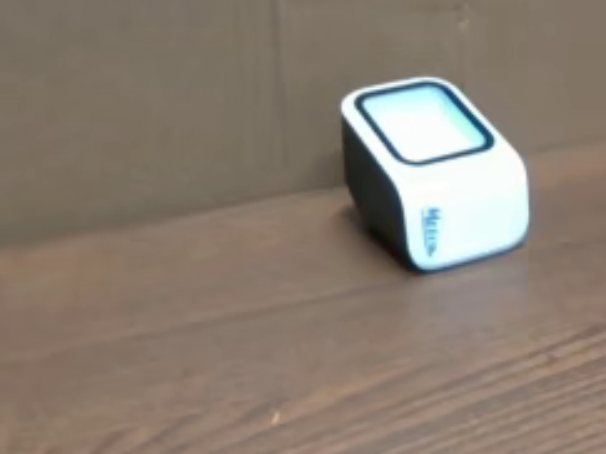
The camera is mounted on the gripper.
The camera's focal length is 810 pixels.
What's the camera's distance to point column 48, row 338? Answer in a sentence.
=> Point column 48, row 338 has a depth from the camera of 0.484 meters.
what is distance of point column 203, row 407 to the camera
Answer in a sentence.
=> Along the camera's viewing axis, point column 203, row 407 is 0.408 meters out.
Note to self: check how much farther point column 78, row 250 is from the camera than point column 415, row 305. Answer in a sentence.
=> The distance from the camera to point column 78, row 250 exceeds that to point column 415, row 305 by 0.111 meters.
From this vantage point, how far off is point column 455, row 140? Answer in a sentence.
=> The depth of point column 455, row 140 is 0.532 meters.
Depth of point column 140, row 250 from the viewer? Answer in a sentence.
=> The z-distance from the camera to point column 140, row 250 is 0.584 meters.
